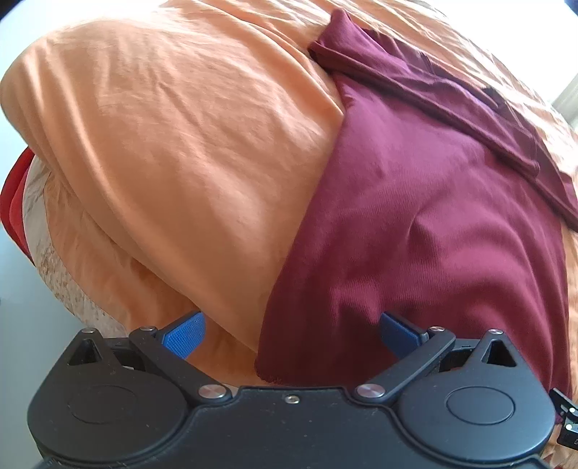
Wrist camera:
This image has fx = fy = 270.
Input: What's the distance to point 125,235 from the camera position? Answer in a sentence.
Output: The distance between the lens and point 125,235 is 18.7cm.
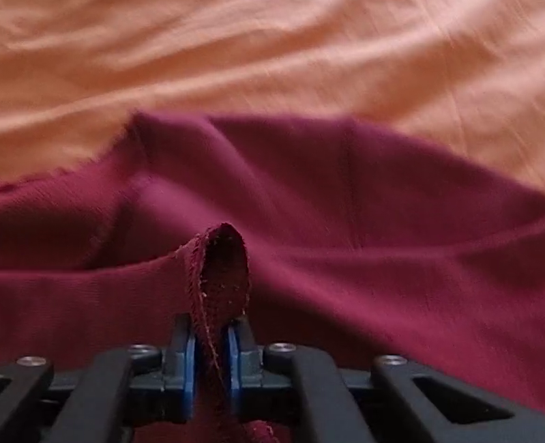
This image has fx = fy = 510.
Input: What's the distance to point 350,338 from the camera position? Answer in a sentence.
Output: The distance between the lens and point 350,338 is 18.8cm.
